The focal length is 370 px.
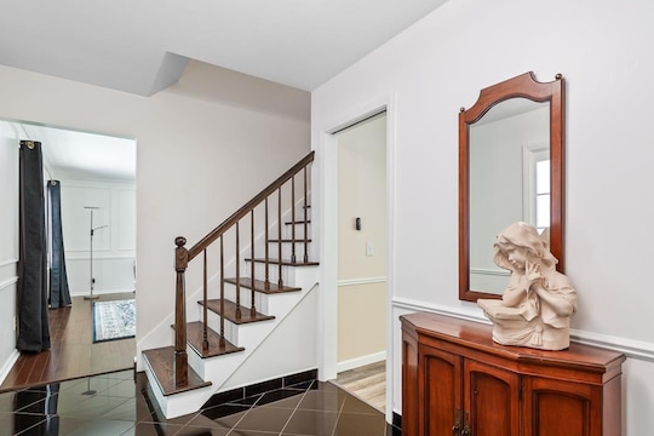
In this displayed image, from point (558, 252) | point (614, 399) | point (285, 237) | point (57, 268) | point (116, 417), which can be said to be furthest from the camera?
point (57, 268)

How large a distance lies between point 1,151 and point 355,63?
3.00m

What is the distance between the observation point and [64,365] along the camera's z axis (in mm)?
3442

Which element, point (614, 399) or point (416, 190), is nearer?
point (614, 399)

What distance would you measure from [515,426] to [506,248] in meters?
0.63

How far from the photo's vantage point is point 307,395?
9.07ft

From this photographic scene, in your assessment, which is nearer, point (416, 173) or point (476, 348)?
point (476, 348)

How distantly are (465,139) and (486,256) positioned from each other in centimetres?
59

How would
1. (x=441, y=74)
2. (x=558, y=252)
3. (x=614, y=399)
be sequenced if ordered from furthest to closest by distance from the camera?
(x=441, y=74) > (x=558, y=252) > (x=614, y=399)

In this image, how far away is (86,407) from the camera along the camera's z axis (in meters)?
2.58

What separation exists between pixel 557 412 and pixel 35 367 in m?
4.07

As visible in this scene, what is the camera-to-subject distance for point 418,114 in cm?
216

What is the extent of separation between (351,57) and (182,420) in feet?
8.81

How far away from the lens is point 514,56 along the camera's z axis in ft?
5.50

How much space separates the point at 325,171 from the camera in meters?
3.09

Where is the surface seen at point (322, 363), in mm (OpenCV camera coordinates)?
(-29, 1211, 3028)

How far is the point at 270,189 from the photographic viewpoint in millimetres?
3128

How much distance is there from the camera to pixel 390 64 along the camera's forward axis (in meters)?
2.41

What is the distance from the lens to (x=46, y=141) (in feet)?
16.4

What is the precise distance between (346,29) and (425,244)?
4.56 ft

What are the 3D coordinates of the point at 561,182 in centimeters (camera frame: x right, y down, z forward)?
(95, -14, 145)

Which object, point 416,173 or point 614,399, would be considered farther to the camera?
point 416,173

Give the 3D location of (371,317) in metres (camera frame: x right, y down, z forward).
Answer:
(0.42, 0.93, 3.40)
